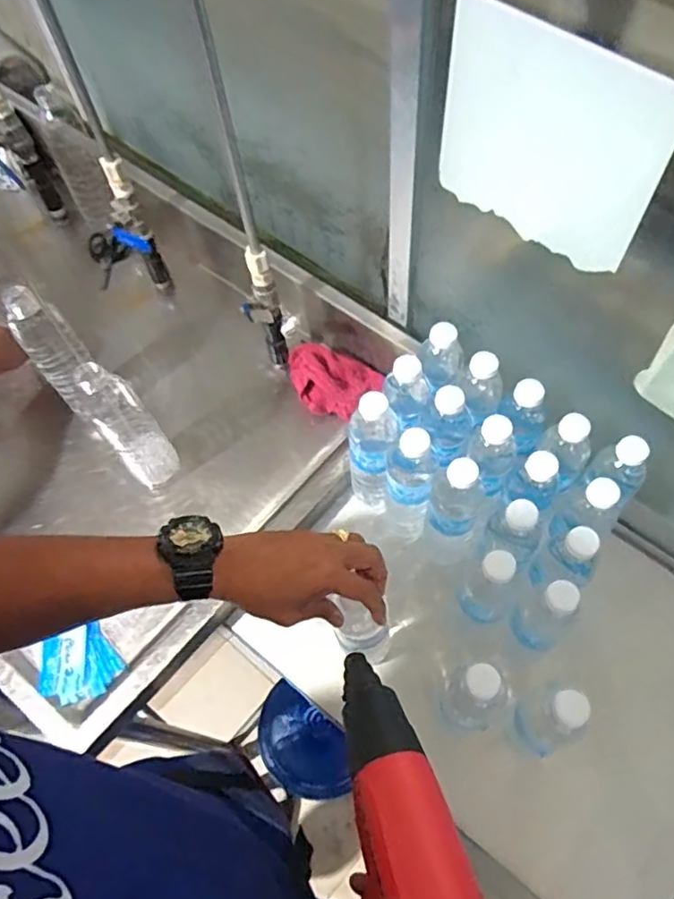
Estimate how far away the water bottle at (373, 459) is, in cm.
72.3
